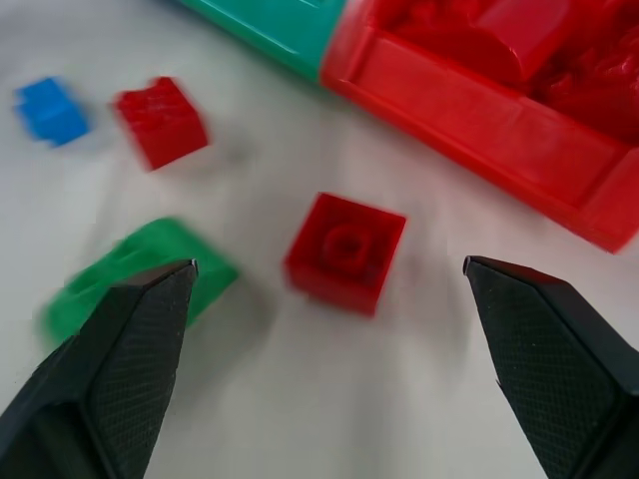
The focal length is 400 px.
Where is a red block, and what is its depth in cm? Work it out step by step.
Location: (337, 259)
Opposite edges: (325, 300), (358, 204)
Size in the image = √((358 − 325)² + (300 − 204)²) = 102 px
Physical size ≈ 3.3 cm
Distance from the camera = focal length × physical size / size in the image = 400 × 3.3 / 102 = 12.9 cm
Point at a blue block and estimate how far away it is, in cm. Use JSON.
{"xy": [54, 119], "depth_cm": 17.7}
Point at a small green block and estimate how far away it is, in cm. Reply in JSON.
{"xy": [163, 241], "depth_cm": 12.9}
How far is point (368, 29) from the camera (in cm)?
14.3
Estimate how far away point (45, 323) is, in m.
0.12
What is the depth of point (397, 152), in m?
0.17
